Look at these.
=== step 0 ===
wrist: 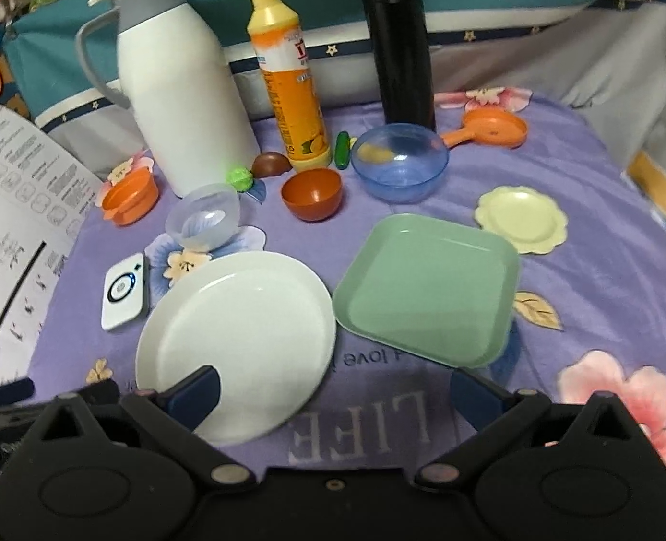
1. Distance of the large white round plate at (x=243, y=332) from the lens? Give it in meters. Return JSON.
{"value_m": 0.308}
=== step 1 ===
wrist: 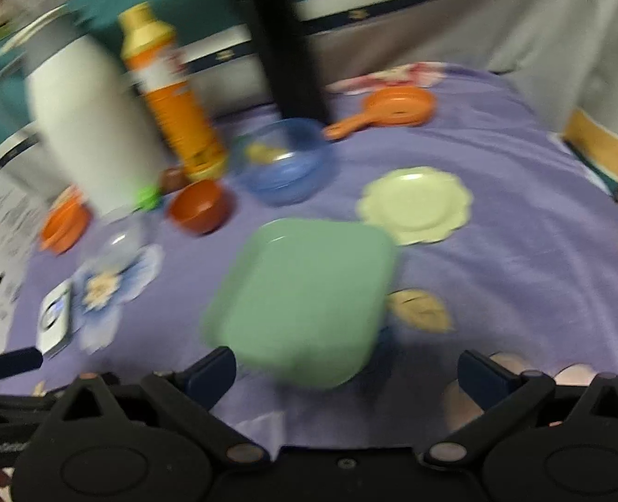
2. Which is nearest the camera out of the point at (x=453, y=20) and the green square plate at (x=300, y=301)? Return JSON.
{"value": "green square plate at (x=300, y=301)"}
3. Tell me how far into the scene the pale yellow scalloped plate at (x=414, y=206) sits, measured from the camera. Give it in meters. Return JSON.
{"value_m": 0.298}
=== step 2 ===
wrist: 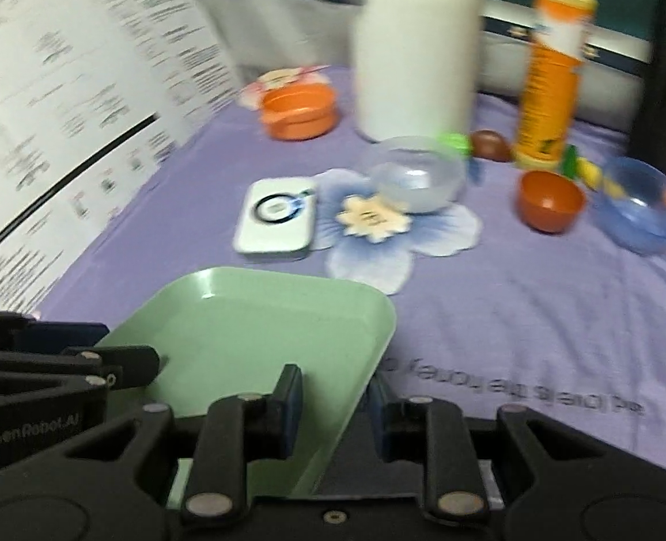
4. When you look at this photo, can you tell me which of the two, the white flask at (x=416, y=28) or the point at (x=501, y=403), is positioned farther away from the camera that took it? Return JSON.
{"value": "white flask at (x=416, y=28)"}
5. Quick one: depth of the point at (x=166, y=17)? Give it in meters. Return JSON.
{"value_m": 0.541}
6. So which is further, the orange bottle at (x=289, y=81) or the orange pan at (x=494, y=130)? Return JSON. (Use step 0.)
{"value": "orange pan"}
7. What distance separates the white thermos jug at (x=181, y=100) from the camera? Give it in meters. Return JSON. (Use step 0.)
{"value_m": 0.361}
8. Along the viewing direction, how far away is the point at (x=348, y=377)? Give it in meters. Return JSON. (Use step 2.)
{"value_m": 0.160}
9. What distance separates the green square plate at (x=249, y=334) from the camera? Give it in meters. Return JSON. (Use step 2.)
{"value_m": 0.189}
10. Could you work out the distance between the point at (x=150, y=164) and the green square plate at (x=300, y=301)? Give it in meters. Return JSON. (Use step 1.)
{"value_m": 0.318}
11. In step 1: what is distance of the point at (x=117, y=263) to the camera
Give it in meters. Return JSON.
{"value_m": 0.383}
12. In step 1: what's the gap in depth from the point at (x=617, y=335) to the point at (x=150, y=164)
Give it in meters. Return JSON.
{"value_m": 0.268}
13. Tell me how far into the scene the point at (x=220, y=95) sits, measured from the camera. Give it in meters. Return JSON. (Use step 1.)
{"value_m": 0.460}
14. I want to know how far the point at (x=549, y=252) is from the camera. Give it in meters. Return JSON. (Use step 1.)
{"value_m": 0.231}
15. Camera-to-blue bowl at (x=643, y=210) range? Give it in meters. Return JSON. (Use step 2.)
{"value_m": 0.357}
